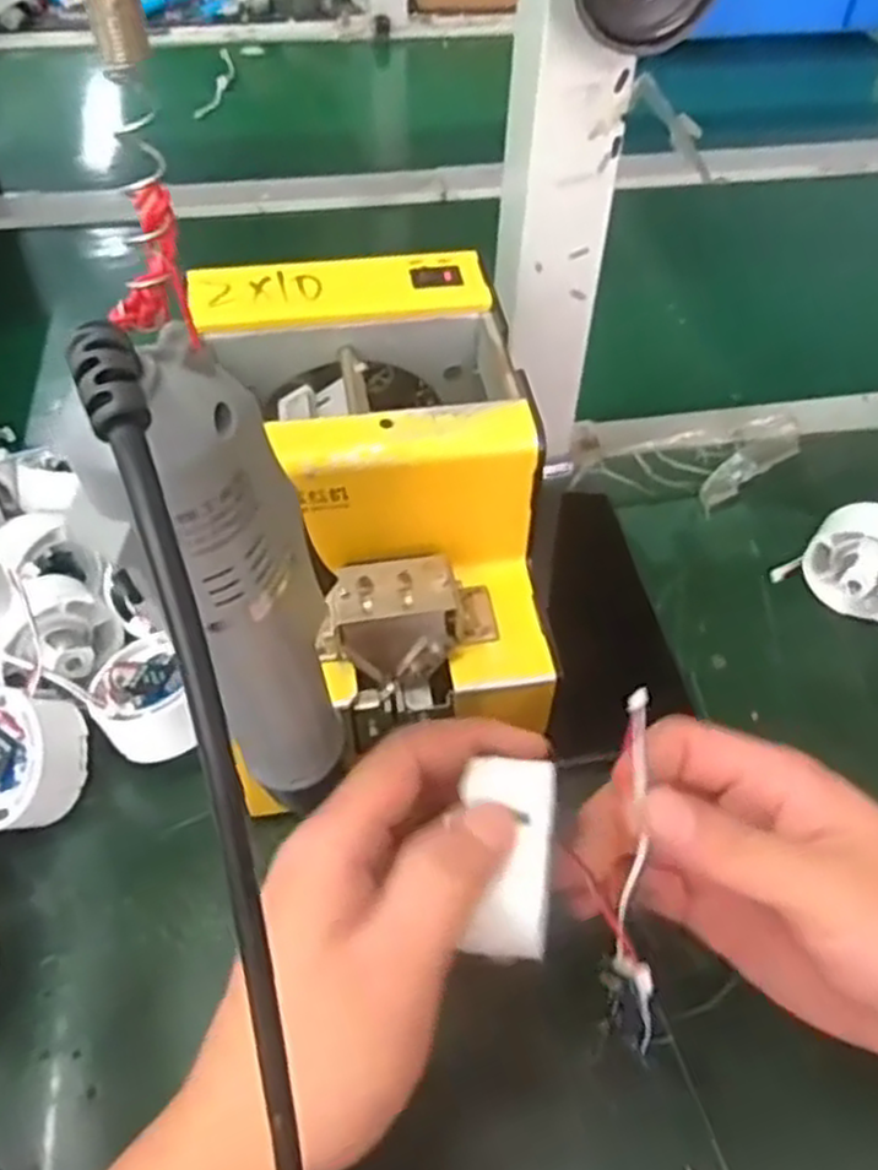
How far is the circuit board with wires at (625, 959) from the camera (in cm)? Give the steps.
Opposite edges: (631, 693), (641, 1054)
True size ~ 10.6 cm
Apparent size = sqrt((641 - 631)**2 + (1054 - 693)**2) = 361 px
Focal length ~ 930 px
Depth = focal length * true size / apparent size = 930 * 10.6 / 361 = 27.3 cm
